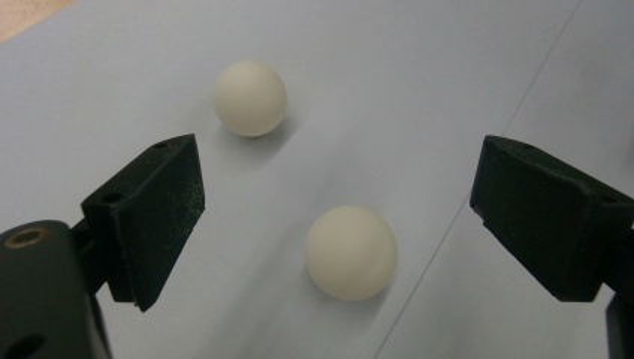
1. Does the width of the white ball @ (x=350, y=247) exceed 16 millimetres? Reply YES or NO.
YES.
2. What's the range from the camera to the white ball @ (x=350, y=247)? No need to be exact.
126 millimetres.
